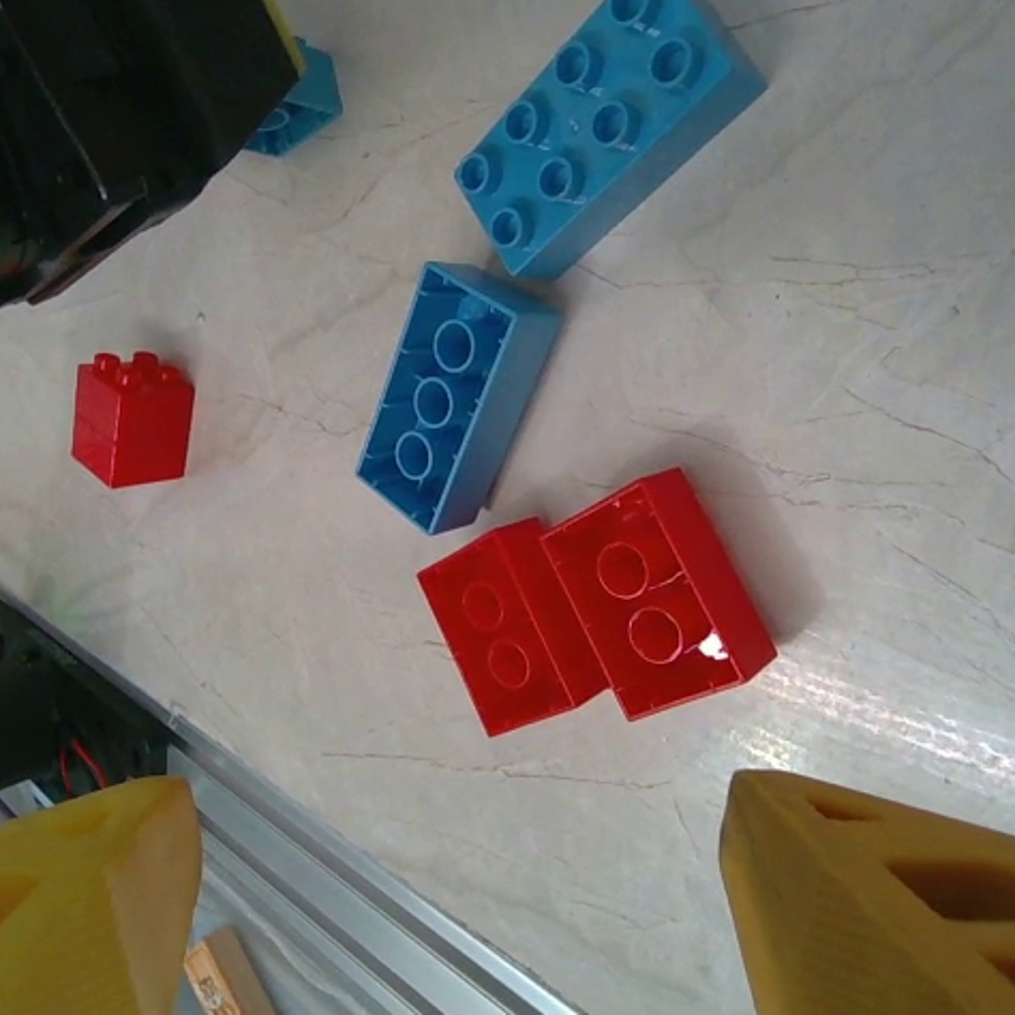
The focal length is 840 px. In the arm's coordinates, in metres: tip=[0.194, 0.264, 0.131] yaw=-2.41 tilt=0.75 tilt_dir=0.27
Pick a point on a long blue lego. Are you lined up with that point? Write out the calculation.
Long blue lego: at (652, 78)
Going straight down, the gripper lands at: (807, 596)
Offset right in the picture ≈ -0.026 m
Offset up in the picture ≈ 0.107 m
Picture right, in the arm's axes = (cos(yaw), sin(yaw)) = (cos(-2.41), sin(-2.41)) = (-0.744, -0.668)
Picture up, in the arm's axes = (-sin(yaw), cos(yaw)) = (0.668, -0.744)
Move = offset right · picture right + offset up · picture up = -0.026 · (-0.744, -0.668) + 0.107 · (0.668, -0.744) = (0.091, -0.062) m
Target = tip + move = (0.194, 0.264) + (0.091, -0.062) = (0.285, 0.202) m
Distance to move = √(0.091² + (-0.062)²) = 0.110 m
Lined up (within 0.02 m)? 0.110 ≥ 0.02, so no
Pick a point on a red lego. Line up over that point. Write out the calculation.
Red lego: at (133, 410)
Going straight down, the gripper lands at: (807, 596)
Offset right in the picture ≈ -0.229 m
Offset up in the picture ≈ 0.039 m
Picture right, in the arm's axes = (cos(yaw), sin(yaw)) = (cos(-2.41), sin(-2.41)) = (-0.744, -0.668)
Picture up, in the arm's axes = (-sin(yaw), cos(yaw)) = (0.668, -0.744)
Move = offset right · picture right + offset up · picture up = -0.229 · (-0.744, -0.668) + 0.039 · (0.668, -0.744) = (0.196, 0.124) m
Target = tip + move = (0.194, 0.264) + (0.196, 0.124) = (0.390, 0.388) m
Distance to move = √(0.196² + 0.124²) = 0.232 m
Lined up before the move (within 0.02 m)? 0.232 ≥ 0.02, so no
